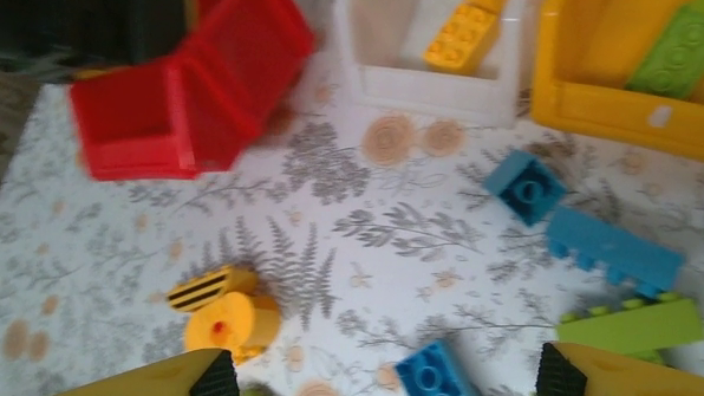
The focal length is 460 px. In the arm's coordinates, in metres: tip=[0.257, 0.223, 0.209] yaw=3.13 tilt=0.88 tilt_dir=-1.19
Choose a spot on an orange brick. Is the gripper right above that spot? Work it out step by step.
Orange brick: pixel (462, 32)
Spot straight below the gripper: (531, 363)
Offset right in the picture ≈ -0.014 m
Offset up in the picture ≈ 0.213 m
Picture right, in the arm's axes = (cos(yaw), sin(yaw)) = (cos(3.13), sin(3.13)) = (-1.000, 0.012)
Picture up, in the arm's axes = (-sin(yaw), cos(yaw)) = (-0.012, -1.000)
Move = offset right × picture right + offset up × picture up = -0.014 × (-1.000, 0.012) + 0.213 × (-0.012, -1.000) = (0.011, -0.213) m
Target = tip + move = (0.257, 0.223) + (0.011, -0.213) = (0.268, 0.010) m
Length of the move = √(0.011² + (-0.213)²) = 0.213 m
Lined up (within 0.02 m)? 0.213 ≥ 0.02, so no
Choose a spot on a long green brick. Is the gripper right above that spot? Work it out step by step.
Long green brick: pixel (632, 325)
Spot straight below the gripper: (531, 363)
Offset right in the picture ≈ 0.053 m
Offset up in the picture ≈ 0.016 m
Picture right, in the arm's axes = (cos(yaw), sin(yaw)) = (cos(3.13), sin(3.13)) = (-1.000, 0.012)
Picture up, in the arm's axes = (-sin(yaw), cos(yaw)) = (-0.012, -1.000)
Move = offset right × picture right + offset up × picture up = 0.053 × (-1.000, 0.012) + 0.016 × (-0.012, -1.000) = (-0.053, -0.015) m
Target = tip + move = (0.257, 0.223) + (-0.053, -0.015) = (0.204, 0.208) m
Length of the move = √((-0.053)² + (-0.015)²) = 0.055 m
Lined up (within 0.02 m)? 0.055 ≥ 0.02, so no
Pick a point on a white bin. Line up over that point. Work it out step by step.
White bin: pixel (432, 91)
Spot straight below the gripper: (531, 363)
Offset right in the picture ≈ -0.034 m
Offset up in the picture ≈ 0.161 m
Picture right, in the arm's axes = (cos(yaw), sin(yaw)) = (cos(3.13), sin(3.13)) = (-1.000, 0.012)
Picture up, in the arm's axes = (-sin(yaw), cos(yaw)) = (-0.012, -1.000)
Move = offset right × picture right + offset up × picture up = -0.034 × (-1.000, 0.012) + 0.161 × (-0.012, -1.000) = (0.032, -0.161) m
Target = tip + move = (0.257, 0.223) + (0.032, -0.161) = (0.289, 0.062) m
Length of the move = √(0.032² + (-0.161)²) = 0.164 m
Lined up already (within 0.02 m)? 0.164 ≥ 0.02, so no
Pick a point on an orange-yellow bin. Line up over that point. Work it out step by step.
Orange-yellow bin: pixel (627, 123)
Spot straight below the gripper: (531, 363)
Offset right in the picture ≈ 0.070 m
Offset up in the picture ≈ 0.117 m
Picture right, in the arm's axes = (cos(yaw), sin(yaw)) = (cos(3.13), sin(3.13)) = (-1.000, 0.012)
Picture up, in the arm's axes = (-sin(yaw), cos(yaw)) = (-0.012, -1.000)
Move = offset right × picture right + offset up × picture up = 0.070 × (-1.000, 0.012) + 0.117 × (-0.012, -1.000) = (-0.071, -0.116) m
Target = tip + move = (0.257, 0.223) + (-0.071, -0.116) = (0.186, 0.107) m
Length of the move = √((-0.071)² + (-0.116)²) = 0.136 m
Lined up already (within 0.02 m)? 0.136 ≥ 0.02, so no
